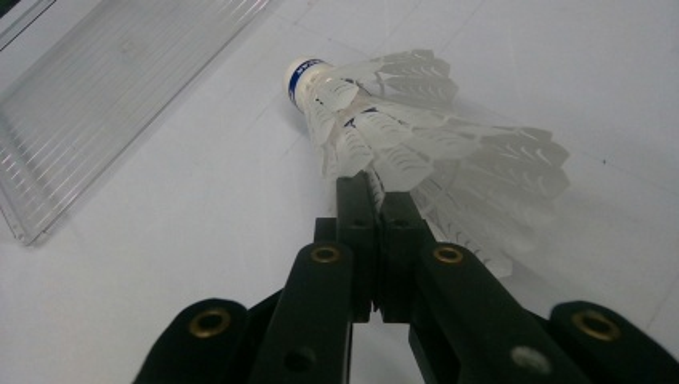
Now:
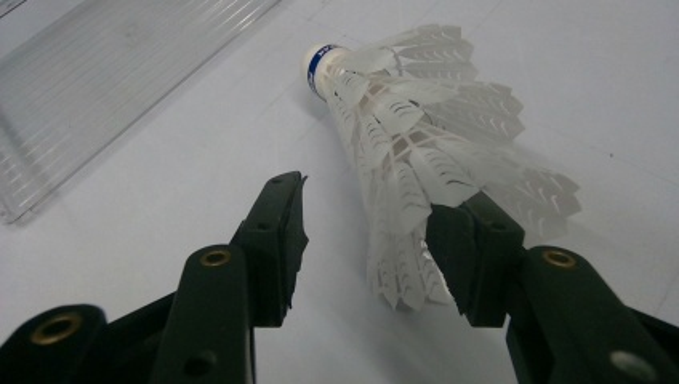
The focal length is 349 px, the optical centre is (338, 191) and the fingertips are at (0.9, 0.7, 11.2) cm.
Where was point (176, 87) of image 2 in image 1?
[170, 102]
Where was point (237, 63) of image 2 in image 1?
[226, 75]
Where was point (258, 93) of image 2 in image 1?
[245, 107]
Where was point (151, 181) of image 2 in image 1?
[149, 201]
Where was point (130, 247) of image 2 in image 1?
[132, 267]
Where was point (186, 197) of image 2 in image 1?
[181, 217]
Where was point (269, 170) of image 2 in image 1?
[257, 187]
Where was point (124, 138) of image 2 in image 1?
[123, 157]
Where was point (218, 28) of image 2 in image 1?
[208, 38]
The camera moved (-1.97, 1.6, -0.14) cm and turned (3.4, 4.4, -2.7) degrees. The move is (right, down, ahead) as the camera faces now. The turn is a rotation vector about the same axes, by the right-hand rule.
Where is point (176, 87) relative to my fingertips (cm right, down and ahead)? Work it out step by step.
Match in image 1: (170, 102)
Lens distortion: small
Without the rotation = (170, 102) rotated by (-3.4, -4.4, 2.7) degrees = (142, 112)
Disparity in x = 142 - 176 = -34 px
Pixels from centre = 142 - 338 = -196 px
Depth = (focal length × move right - pixels from centre × move ahead) / disparity = (349 × (-1.97) - (-196) × (-0.14)) / (-34) = (-687.53 - 27.44) / (-34) = -714.97 / (-34) = 21.0 cm
Right of the camera = (x - centre x) × depth / focal length = (176 - 338) × 21.0 / 349 = -9.7 cm
Down from the camera = (y - centre y) × depth / focal length = (87 - 191) × 21.0 / 349 = -6.3 cm
From the fingertips = (right, down, depth) - fingertips = (-9.7, -6.3, 21.0) - (0.9, 0.7, 11.2) = (-10.6, -7.0, 9.8) cm
Is that point where the fingertips would close? no
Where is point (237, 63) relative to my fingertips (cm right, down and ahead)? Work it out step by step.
Match in image 1: (226, 75)
Lens distortion: small
Without the rotation = (226, 75) rotated by (-3.4, -4.4, 2.7) degrees = (203, 89)
Disparity in x = 203 - 237 = -34 px
Pixels from centre = 203 - 338 = -135 px
Depth = (focal length × move right - pixels from centre × move ahead) / disparity = (349 × (-1.97) - (-135) × (-0.14)) / (-34) = (-687.53 - 18.9) / (-34) = -706.43 / (-34) = 20.8 cm
Right of the camera = (x - centre x) × depth / focal length = (237 - 338) × 20.8 / 349 = -6.0 cm
Down from the camera = (y - centre y) × depth / focal length = (63 - 191) × 20.8 / 349 = -7.6 cm
From the fingertips = (right, down, depth) - fingertips = (-6.0, -7.6, 20.8) - (0.9, 0.7, 11.2) = (-6.9, -8.3, 9.6) cm
Is that point where the fingertips would close? no
